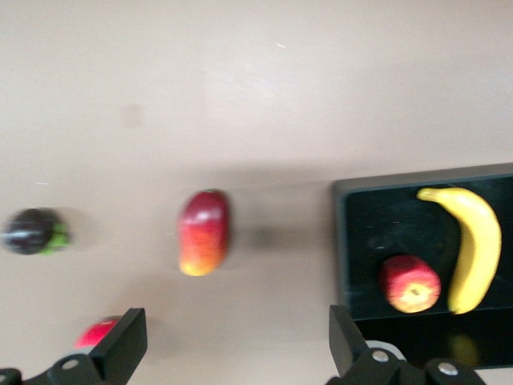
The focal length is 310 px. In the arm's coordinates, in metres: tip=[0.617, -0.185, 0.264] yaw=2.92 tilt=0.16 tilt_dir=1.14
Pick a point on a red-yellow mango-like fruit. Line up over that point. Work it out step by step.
Red-yellow mango-like fruit: pixel (203, 233)
Going straight down, the gripper lands at: (257, 193)
Offset right in the picture ≈ -0.067 m
Offset up in the picture ≈ -0.038 m
Picture right, in the arm's axes = (cos(yaw), sin(yaw)) = (cos(2.92), sin(2.92)) = (-0.976, 0.220)
Picture up, in the arm's axes = (-sin(yaw), cos(yaw)) = (-0.220, -0.976)
Move = offset right × picture right + offset up × picture up = -0.067 × (-0.976, 0.220) + (-0.038) × (-0.220, -0.976) = (0.074, 0.022) m
New position = tip + move = (0.617, -0.185) + (0.074, 0.022) = (0.691, -0.163) m
Length of the move = √(0.074² + 0.022²) = 0.077 m
Lined up to begin with (within 0.02 m)? 0.077 ≥ 0.02, so no
